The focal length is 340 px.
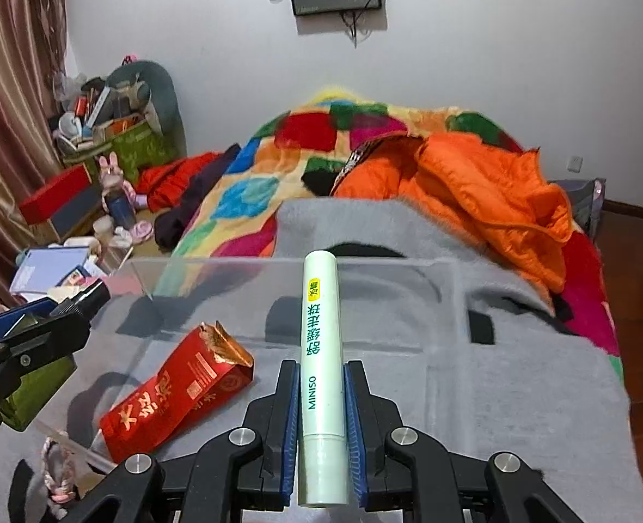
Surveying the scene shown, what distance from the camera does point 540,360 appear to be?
0.669ft

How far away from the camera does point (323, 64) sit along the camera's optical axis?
1438 mm

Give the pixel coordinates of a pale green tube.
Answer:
[320, 363]

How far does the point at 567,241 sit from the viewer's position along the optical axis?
1.183 ft

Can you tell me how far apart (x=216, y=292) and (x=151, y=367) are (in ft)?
0.303

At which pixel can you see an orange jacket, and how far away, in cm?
[491, 188], 40.6 cm

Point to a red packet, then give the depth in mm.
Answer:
(177, 390), 207 mm

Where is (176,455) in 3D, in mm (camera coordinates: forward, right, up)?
(183, -97, -128)

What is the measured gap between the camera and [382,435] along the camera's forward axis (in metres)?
0.076

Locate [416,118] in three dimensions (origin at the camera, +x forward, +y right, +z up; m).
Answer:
(0.808, 0.248, 0.380)

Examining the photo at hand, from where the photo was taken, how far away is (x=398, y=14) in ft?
3.949

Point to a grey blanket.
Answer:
[514, 390]

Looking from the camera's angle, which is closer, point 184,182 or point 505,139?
point 505,139

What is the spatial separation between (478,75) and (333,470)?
1.716m

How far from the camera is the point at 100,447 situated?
0.605 ft

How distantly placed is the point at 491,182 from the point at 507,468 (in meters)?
0.458

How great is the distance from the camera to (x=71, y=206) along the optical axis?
980mm

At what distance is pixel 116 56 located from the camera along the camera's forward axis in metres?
1.458

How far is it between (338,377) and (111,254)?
1009mm

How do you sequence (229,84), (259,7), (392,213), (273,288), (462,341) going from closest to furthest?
(462,341) < (273,288) < (392,213) < (259,7) < (229,84)

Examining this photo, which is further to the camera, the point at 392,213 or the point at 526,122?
the point at 526,122
